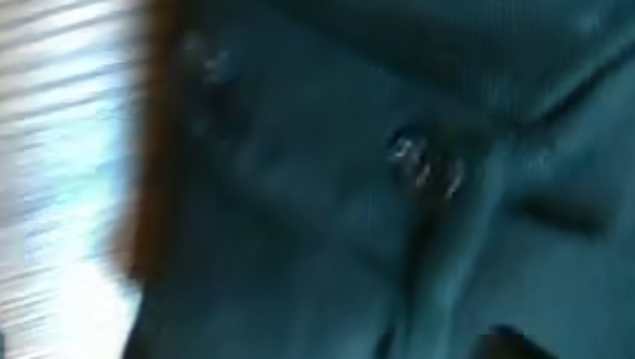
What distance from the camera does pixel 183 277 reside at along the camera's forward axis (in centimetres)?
15.2

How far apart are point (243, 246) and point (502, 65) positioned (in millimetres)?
60

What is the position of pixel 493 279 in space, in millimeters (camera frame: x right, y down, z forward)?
(35, 20, 154)

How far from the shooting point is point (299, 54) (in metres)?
0.131

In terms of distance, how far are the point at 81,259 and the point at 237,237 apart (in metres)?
0.063

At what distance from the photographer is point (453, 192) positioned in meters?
0.138

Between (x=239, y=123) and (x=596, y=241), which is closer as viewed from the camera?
(x=239, y=123)

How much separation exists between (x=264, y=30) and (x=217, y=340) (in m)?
0.065

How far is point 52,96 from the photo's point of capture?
0.158m

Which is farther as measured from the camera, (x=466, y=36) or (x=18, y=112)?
(x=18, y=112)

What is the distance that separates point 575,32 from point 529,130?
0.067 ft

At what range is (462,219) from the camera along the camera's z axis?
140 millimetres

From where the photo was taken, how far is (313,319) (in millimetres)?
148

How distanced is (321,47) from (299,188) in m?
0.027

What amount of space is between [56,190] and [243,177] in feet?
0.197

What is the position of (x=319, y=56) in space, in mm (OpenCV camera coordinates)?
(0, -22, 131)

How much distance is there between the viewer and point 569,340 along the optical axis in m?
0.160

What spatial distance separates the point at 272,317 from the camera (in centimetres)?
14.9

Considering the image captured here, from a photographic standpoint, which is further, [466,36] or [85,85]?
[85,85]

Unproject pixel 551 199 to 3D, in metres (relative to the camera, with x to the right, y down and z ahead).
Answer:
(0.047, 0.004, 0.153)

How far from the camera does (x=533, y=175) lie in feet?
0.485
